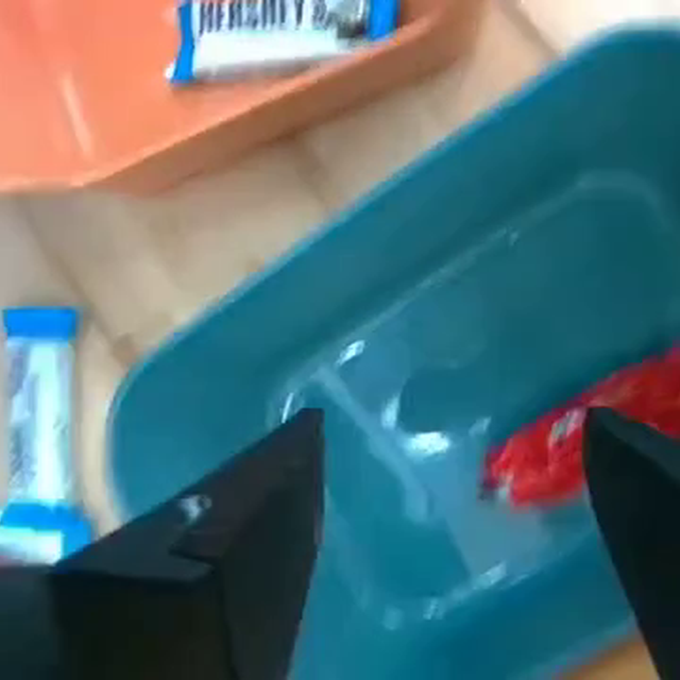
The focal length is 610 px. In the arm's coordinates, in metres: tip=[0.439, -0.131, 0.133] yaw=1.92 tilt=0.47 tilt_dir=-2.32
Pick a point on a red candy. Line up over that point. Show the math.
Red candy: pixel (662, 390)
Going straight down, the gripper lands at: (516, 407)
Gap right in the picture ≈ 0.050 m
Gap up in the picture ≈ 0.007 m
Picture right, in the arm's axes = (cos(yaw), sin(yaw)) = (cos(1.92), sin(1.92)) = (-0.342, 0.940)
Picture up, in the arm's axes = (-sin(yaw), cos(yaw)) = (-0.940, -0.342)
Move = gap right · picture right + gap up · picture up = 0.050 · (-0.342, 0.940) + 0.007 · (-0.940, -0.342) = (-0.024, 0.045) m
Target = tip + move = (0.439, -0.131) + (-0.024, 0.045) = (0.415, -0.086) m
Length of the move = √((-0.024)² + 0.045²) = 0.051 m
Already lined up (within 0.02 m)? 0.051 ≥ 0.02, so no
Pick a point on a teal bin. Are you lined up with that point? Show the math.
Teal bin: pixel (577, 242)
Going straight down, the gripper lands at: (516, 407)
Gap right in the picture ≈ 0.022 m
Gap up in the picture ≈ 0.061 m
Picture right, in the arm's axes = (cos(yaw), sin(yaw)) = (cos(1.92), sin(1.92)) = (-0.342, 0.940)
Picture up, in the arm's axes = (-sin(yaw), cos(yaw)) = (-0.940, -0.342)
Move = gap right · picture right + gap up · picture up = 0.022 · (-0.342, 0.940) + 0.061 · (-0.940, -0.342) = (-0.065, 0.000) m
Target = tip + move = (0.439, -0.131) + (-0.065, 0.000) = (0.374, -0.131) m
Length of the move = √((-0.065)² + 0.000²) = 0.065 m
Lined up (within 0.02 m)? 0.065 ≥ 0.02, so no
